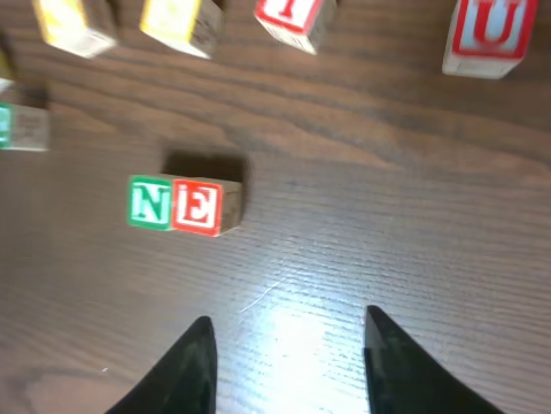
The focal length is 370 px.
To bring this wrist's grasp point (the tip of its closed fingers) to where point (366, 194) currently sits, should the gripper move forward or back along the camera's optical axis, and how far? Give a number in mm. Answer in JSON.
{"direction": "forward", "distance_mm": 118}

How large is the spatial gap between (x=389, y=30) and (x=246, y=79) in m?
0.086

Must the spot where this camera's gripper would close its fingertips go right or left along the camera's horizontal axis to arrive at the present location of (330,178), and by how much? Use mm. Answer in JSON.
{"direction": "right", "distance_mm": 31}

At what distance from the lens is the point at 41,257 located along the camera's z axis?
289mm

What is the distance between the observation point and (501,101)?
0.188 metres

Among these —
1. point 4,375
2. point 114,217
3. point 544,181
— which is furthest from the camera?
point 4,375

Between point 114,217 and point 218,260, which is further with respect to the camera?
point 114,217

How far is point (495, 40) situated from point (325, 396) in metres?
0.214

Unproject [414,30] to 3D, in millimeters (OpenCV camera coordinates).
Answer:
(75, -94, 197)

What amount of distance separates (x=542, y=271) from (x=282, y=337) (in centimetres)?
15.0

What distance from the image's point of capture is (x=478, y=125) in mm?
192

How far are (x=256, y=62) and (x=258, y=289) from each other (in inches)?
5.51

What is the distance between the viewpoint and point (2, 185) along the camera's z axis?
0.294 meters

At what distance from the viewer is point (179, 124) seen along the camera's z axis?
243 millimetres

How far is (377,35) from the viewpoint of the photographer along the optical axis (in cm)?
20.2

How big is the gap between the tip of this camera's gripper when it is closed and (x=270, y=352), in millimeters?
157

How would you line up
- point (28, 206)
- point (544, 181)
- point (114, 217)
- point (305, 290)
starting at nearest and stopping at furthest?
1. point (544, 181)
2. point (305, 290)
3. point (114, 217)
4. point (28, 206)

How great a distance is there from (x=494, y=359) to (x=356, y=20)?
7.91 inches

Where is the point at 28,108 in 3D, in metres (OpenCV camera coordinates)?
(-0.172, -0.068, 0.258)

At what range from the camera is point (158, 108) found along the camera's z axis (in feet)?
0.808

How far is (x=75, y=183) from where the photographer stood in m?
0.273

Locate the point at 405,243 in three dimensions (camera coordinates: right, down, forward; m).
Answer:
(0.073, 0.020, 0.209)

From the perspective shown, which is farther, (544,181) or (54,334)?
(54,334)

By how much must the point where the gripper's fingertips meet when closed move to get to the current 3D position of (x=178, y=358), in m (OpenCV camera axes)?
(-0.019, -0.006, -0.024)

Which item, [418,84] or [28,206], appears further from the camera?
[28,206]

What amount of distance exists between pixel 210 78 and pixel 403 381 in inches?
8.36

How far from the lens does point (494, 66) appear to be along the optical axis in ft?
0.554
